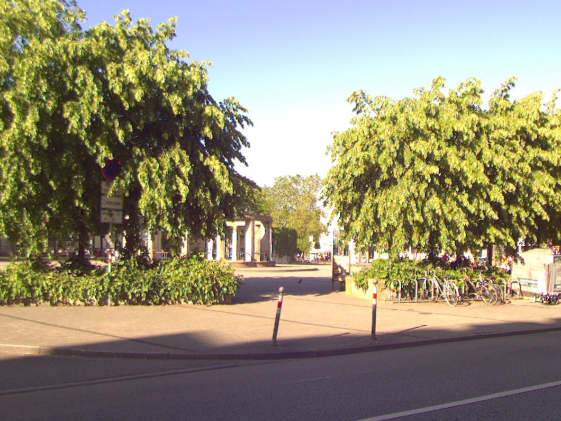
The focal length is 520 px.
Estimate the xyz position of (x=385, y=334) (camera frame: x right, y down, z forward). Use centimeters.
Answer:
(193, 220, 942)

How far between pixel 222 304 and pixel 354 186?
20.6 feet

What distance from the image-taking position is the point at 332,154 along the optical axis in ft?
60.5

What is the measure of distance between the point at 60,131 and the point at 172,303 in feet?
15.8

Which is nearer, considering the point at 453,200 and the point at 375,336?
the point at 375,336

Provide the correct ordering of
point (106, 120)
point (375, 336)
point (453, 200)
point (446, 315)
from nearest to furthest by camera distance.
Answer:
point (375, 336), point (446, 315), point (106, 120), point (453, 200)

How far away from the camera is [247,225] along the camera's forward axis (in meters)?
35.1

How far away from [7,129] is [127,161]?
2.76 metres

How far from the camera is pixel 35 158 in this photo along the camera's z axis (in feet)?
40.4

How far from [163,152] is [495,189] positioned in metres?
9.87

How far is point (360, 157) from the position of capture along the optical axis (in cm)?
1572

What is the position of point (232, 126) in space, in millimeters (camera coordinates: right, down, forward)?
(-1383, -2312, 15303)

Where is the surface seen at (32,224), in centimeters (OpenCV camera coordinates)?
(-614, 36, 1319)

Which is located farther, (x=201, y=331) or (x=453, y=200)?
(x=453, y=200)

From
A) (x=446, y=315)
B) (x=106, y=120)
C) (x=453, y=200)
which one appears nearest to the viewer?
(x=446, y=315)

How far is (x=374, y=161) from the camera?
16.6 meters

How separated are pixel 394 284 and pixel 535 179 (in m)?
6.02

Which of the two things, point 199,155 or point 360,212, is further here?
point 360,212

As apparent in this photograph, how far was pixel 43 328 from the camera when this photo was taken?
31.3ft

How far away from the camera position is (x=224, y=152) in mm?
15395

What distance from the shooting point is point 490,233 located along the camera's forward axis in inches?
657

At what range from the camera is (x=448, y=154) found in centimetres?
1559

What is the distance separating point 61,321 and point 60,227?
349cm
